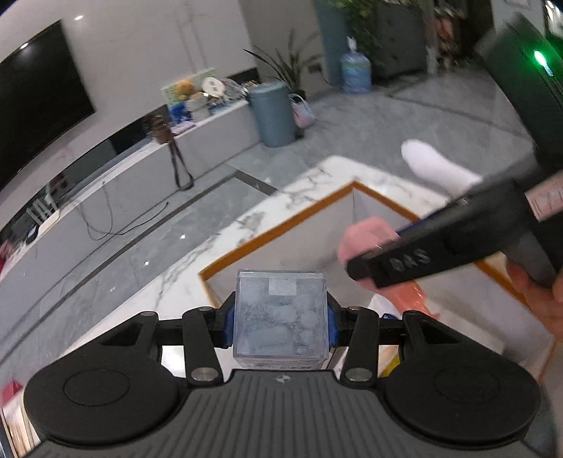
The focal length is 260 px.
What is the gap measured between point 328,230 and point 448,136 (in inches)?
60.07

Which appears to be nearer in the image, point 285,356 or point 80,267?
point 285,356

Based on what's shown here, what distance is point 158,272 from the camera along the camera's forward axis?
102.3cm

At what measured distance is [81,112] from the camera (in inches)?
40.09

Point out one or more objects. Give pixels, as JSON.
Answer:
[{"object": "clear plastic box", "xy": [280, 314]}]

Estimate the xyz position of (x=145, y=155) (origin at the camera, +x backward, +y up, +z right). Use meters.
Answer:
(-1.274, 0.444, -0.764)

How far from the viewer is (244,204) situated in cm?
122.9

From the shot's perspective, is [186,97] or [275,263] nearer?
[275,263]

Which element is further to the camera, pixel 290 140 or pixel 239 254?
pixel 290 140

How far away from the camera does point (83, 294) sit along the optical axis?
103.1 centimetres

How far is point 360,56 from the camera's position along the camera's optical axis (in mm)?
1881

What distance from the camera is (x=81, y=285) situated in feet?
3.57

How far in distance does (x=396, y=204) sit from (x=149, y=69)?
5.426 feet

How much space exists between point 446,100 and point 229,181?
1.96 m

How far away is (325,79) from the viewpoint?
208.1 cm

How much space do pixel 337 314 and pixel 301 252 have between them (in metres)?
0.20

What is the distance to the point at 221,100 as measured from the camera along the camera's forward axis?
151.2 centimetres

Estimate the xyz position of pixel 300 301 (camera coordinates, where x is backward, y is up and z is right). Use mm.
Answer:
(-123, -31, 8)
